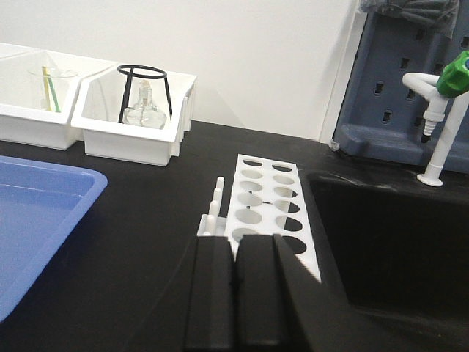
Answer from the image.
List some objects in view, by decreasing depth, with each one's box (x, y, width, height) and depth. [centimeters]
blue pegboard drying rack: [333, 0, 136, 172], 77.3 cm
white plastic bin: [0, 43, 39, 15], 72.9 cm
black sink: [309, 174, 160, 177], 68.6 cm
glass flask: [122, 79, 45, 50], 62.6 cm
white plastic bin: [72, 64, 124, 102], 60.5 cm
clear glass beaker: [28, 65, 50, 47], 59.9 cm
black ring stand: [117, 65, 55, 58], 58.0 cm
white plastic bin: [0, 50, 116, 100], 54.2 cm
white lab faucet: [402, 51, 67, 136], 44.1 cm
blue plastic tray: [0, 156, 107, 166], 43.6 cm
white test tube rack: [197, 155, 123, 126], 33.4 cm

